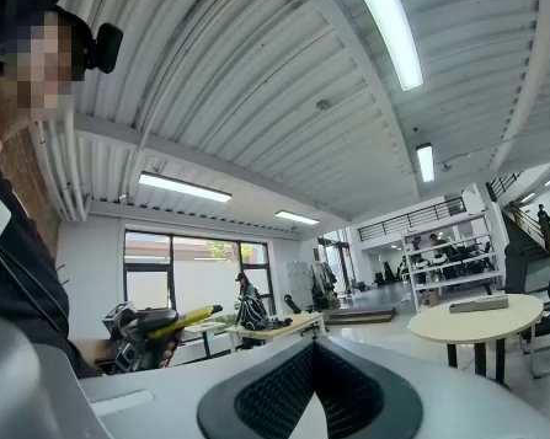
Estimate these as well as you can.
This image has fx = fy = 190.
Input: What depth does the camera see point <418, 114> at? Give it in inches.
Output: Point <418, 114> sits about 68.6 in away.
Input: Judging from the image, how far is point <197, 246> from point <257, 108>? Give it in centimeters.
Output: Roughly 333.2 cm in a straight line.
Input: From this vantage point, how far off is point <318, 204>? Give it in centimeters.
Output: Around 394.7 cm.
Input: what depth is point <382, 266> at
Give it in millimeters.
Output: I'd estimate 6134 mm.
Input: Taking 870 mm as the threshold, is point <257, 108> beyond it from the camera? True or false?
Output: true
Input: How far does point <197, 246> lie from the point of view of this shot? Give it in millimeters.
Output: I'd estimate 4202 mm.
